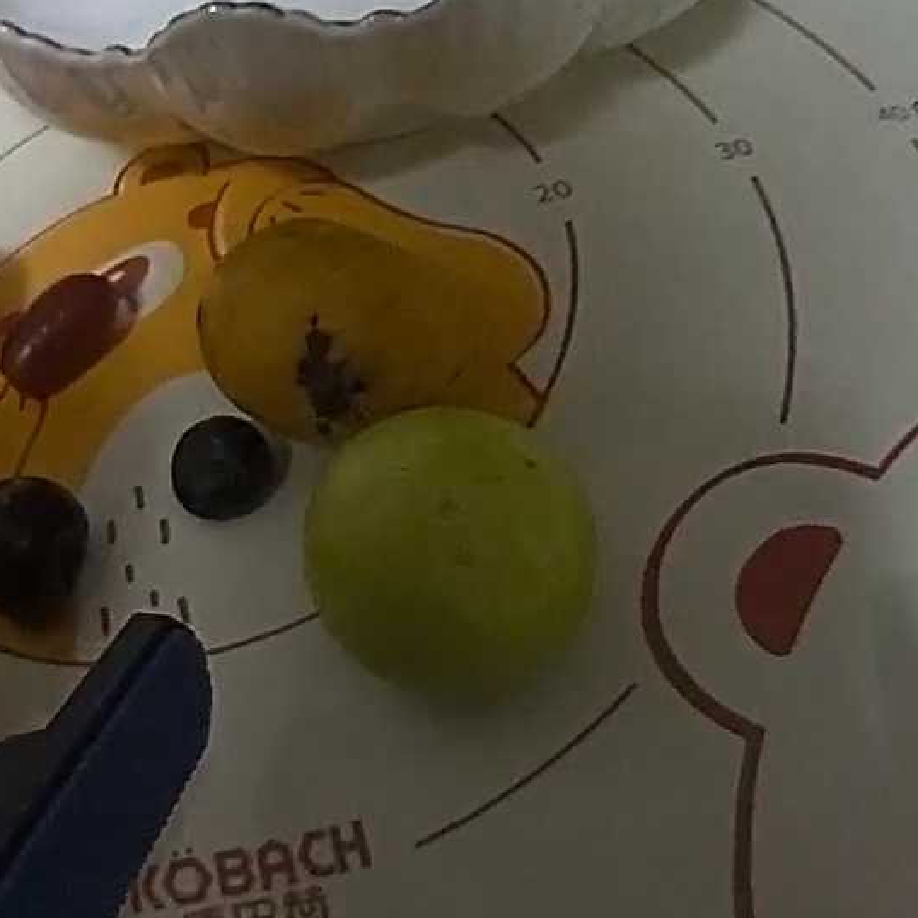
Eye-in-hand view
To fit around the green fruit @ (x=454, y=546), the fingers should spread 4.7 centimetres.
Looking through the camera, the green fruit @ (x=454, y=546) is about 15.2 centimetres away.
